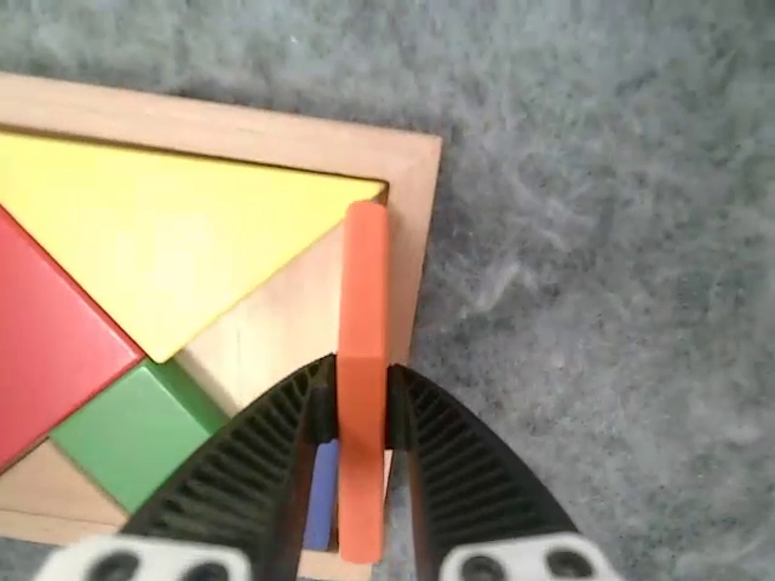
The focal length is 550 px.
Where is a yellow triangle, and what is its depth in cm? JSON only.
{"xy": [171, 229], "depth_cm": 12.8}
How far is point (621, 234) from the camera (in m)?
0.133
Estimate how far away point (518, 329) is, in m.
0.141
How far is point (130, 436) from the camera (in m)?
0.145
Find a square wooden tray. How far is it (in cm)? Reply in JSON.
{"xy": [414, 168], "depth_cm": 12.3}
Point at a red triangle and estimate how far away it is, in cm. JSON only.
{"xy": [50, 351], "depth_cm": 13.7}
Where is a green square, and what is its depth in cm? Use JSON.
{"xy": [127, 431], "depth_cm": 14.4}
